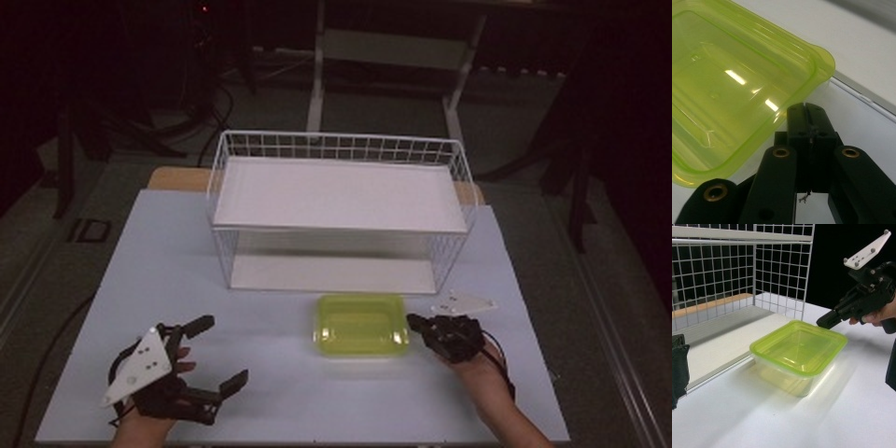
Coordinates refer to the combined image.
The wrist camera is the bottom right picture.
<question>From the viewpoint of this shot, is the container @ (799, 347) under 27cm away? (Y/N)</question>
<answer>N</answer>
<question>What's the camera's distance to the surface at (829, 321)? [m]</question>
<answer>0.379m</answer>
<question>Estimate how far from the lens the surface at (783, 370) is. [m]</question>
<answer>0.268m</answer>
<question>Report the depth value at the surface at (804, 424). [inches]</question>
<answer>9.6in</answer>
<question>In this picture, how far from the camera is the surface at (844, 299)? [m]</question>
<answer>0.391m</answer>
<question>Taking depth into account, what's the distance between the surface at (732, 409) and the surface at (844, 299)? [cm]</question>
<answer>27.8cm</answer>
